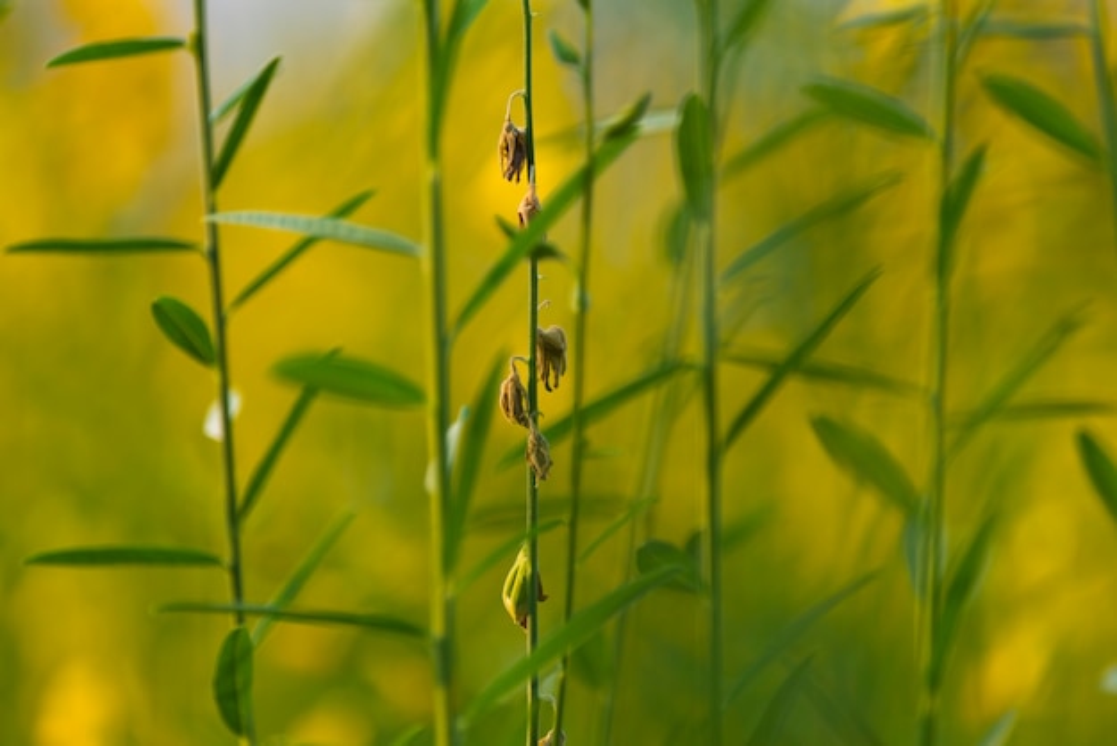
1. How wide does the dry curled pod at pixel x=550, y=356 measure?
0.009 m, roughly.
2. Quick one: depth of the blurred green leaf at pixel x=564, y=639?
Looks like 0.670 m.
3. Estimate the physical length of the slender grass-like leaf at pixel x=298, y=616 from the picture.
Roughly 0.078 m at its longest.
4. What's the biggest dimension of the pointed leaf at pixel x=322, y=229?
Roughly 0.062 m.
